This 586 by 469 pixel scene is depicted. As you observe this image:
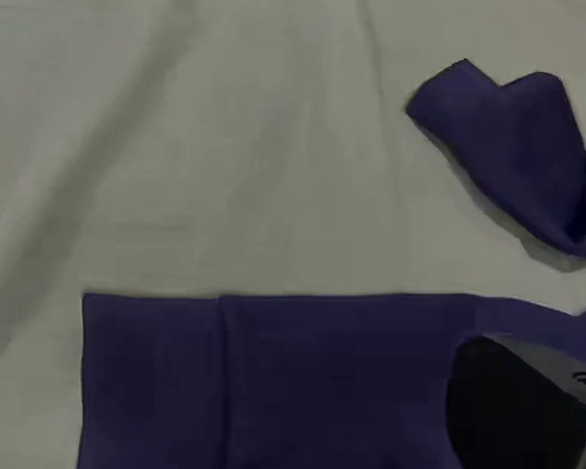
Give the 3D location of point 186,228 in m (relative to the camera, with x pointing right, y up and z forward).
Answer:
(-0.045, 0.002, 0.178)

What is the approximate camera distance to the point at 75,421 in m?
0.132

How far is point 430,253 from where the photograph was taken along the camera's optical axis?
0.718 ft

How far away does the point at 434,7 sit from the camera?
0.353 meters

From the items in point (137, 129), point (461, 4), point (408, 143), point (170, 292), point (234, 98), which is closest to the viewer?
point (170, 292)

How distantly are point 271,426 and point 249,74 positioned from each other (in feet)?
0.593

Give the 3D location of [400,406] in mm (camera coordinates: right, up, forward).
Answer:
(47, -74, 175)

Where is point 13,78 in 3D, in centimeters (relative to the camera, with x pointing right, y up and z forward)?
(-14.1, 7.5, 17.4)

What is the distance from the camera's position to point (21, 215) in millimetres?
152

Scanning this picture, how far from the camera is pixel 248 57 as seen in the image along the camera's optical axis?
23.5 centimetres

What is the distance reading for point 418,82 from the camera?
28.2cm

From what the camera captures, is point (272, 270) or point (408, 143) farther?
point (408, 143)

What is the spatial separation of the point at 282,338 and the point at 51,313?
9.0cm

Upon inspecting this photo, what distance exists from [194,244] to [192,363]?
0.163 feet

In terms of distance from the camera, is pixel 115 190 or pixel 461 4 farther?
pixel 461 4

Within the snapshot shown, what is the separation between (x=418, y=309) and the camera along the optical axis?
0.657 ft

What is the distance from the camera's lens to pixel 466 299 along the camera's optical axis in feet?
0.698

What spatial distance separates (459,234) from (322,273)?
0.090 meters

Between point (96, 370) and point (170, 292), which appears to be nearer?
point (96, 370)

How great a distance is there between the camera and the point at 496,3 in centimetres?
42.4

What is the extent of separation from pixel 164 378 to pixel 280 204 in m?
0.094

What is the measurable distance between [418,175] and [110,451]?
0.665 feet

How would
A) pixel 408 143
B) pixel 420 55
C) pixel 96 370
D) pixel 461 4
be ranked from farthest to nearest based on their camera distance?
pixel 461 4, pixel 420 55, pixel 408 143, pixel 96 370
